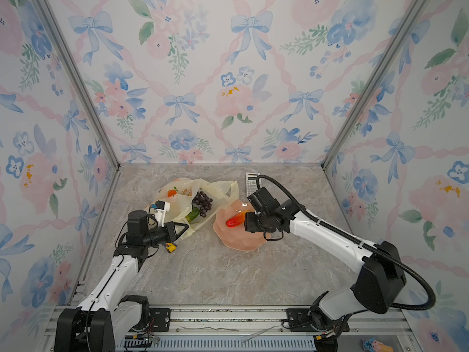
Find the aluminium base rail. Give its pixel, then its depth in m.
(195, 328), 0.742 m
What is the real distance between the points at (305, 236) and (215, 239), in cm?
46.4
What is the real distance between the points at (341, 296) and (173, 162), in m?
0.991
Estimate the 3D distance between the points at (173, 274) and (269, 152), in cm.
81.5
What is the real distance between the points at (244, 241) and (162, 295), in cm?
38.5
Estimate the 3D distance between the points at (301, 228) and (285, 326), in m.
0.416
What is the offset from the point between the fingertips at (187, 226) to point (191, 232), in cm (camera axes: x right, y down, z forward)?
1.6, 2.0, -2.1
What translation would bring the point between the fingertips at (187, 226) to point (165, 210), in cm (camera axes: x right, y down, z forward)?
-7.2, -6.4, -4.8
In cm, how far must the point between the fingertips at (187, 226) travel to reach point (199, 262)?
18.4
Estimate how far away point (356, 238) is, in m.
0.484
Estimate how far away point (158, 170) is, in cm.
122.5
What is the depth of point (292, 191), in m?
1.134
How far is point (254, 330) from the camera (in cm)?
74.3
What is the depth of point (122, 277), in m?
0.527
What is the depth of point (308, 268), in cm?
88.4
